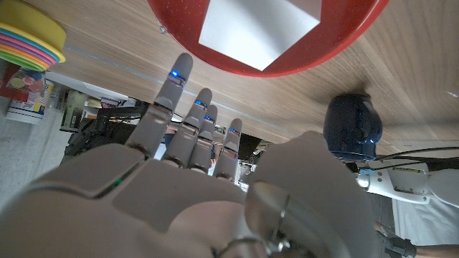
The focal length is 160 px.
Can you estimate how long the mug is, in cm? Digits only.
=> 11.9
What distance separates the mug from the camera, in cm? Digits only.
=> 26.7
